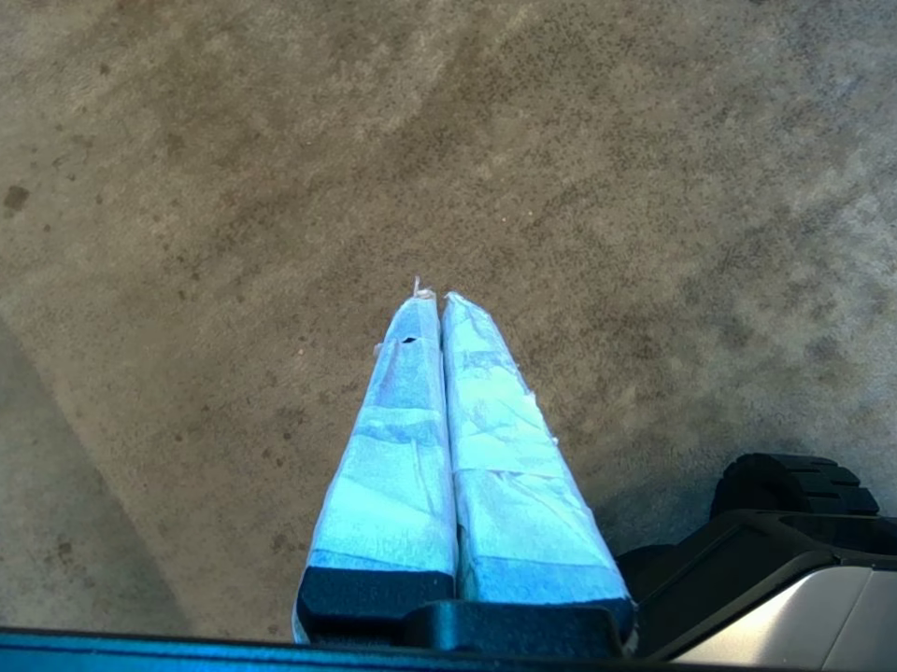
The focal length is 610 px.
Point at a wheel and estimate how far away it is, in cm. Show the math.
Location: (802, 483)
Opposite edges: (716, 485), (858, 484)
Size in pixels = √((858 − 716)² + (485 − 484)²) = 142 px
Real size ≈ 11.3 cm
Depth = focal length × real size / size in pixels = 610 × 11.3 / 142 = 48.5 cm
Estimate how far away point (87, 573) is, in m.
0.57
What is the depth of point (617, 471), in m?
0.56
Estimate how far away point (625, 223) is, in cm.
53.7
